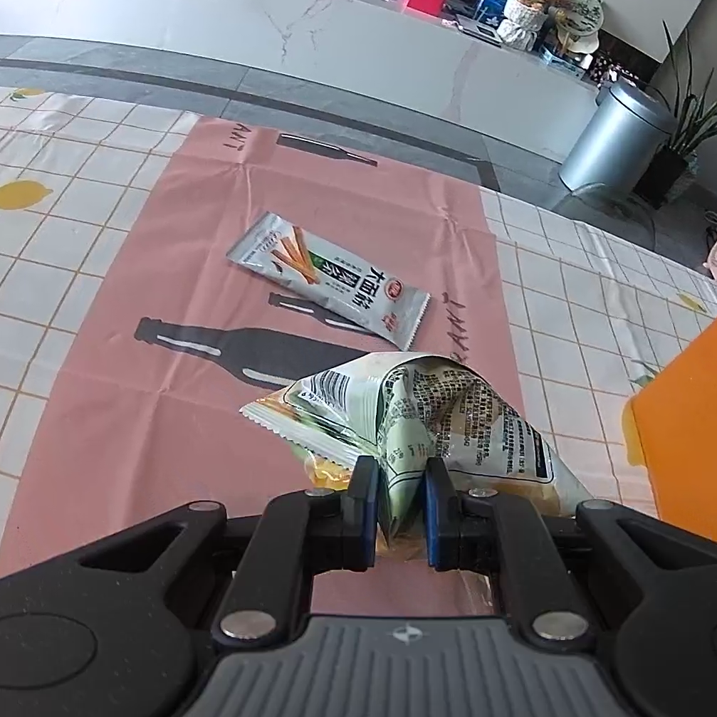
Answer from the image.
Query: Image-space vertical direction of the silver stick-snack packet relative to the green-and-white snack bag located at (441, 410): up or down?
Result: up
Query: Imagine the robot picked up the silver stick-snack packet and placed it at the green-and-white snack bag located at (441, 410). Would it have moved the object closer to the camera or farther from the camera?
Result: closer
